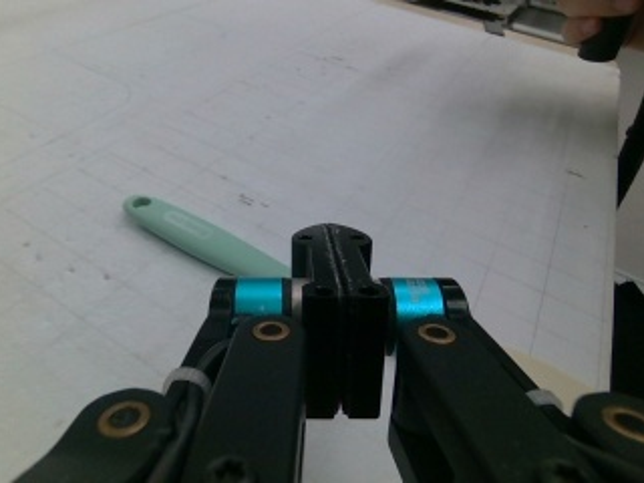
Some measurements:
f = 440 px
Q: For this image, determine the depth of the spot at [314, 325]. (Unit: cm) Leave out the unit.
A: 7.6
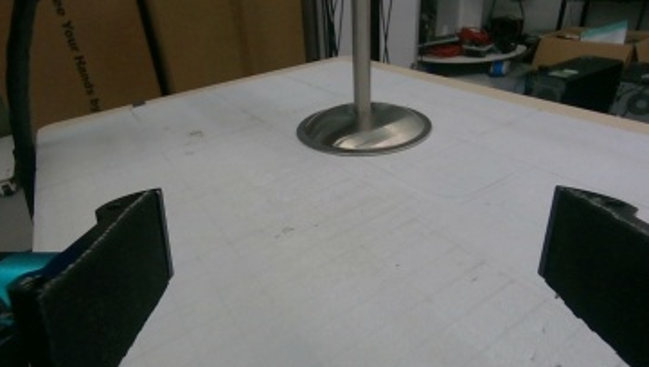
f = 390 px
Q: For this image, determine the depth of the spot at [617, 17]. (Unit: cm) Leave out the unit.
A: 292.1
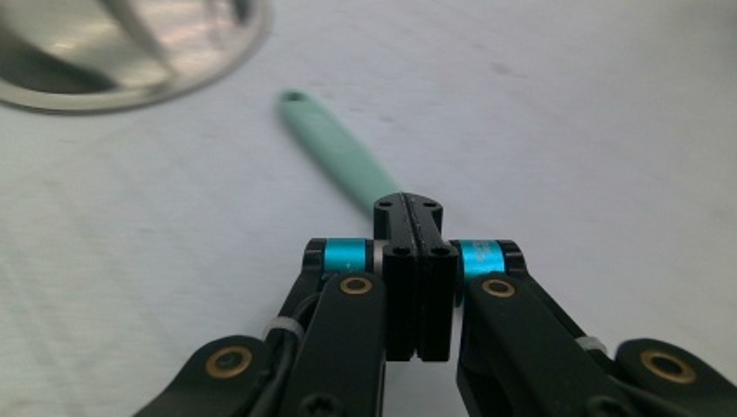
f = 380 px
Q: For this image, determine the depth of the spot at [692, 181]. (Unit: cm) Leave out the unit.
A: 16.0
